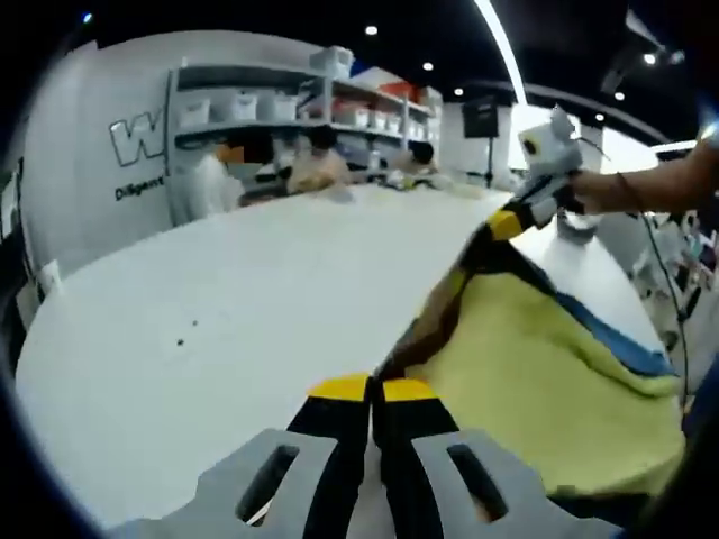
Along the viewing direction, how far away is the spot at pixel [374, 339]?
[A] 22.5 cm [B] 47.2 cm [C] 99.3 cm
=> [A]
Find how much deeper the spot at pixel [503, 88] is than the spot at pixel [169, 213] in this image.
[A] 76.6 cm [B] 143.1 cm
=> [B]
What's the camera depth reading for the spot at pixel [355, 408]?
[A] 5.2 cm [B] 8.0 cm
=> [B]
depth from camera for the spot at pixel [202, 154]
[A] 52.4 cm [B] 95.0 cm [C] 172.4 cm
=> [C]
